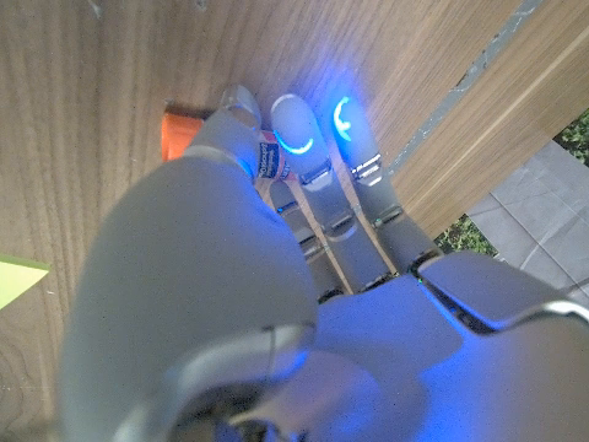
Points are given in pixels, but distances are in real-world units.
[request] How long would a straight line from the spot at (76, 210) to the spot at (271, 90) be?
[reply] Best guess: 13.1 centimetres.
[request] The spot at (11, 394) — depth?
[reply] Roughly 32.0 centimetres.
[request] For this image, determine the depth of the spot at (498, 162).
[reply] Estimated at 33.7 centimetres.
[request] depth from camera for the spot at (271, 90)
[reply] Depth: 16.0 centimetres.
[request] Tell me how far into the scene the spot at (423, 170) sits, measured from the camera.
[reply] Roughly 28.3 centimetres from the viewpoint.
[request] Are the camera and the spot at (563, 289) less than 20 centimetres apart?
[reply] No
